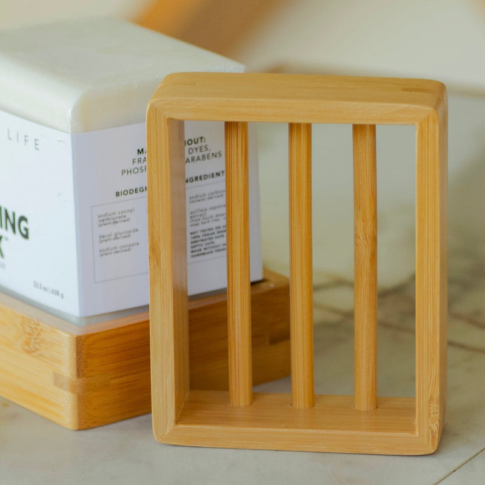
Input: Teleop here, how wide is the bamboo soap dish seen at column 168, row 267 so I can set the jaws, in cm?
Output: 9.5 cm
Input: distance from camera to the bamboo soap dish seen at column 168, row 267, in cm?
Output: 45.2 cm
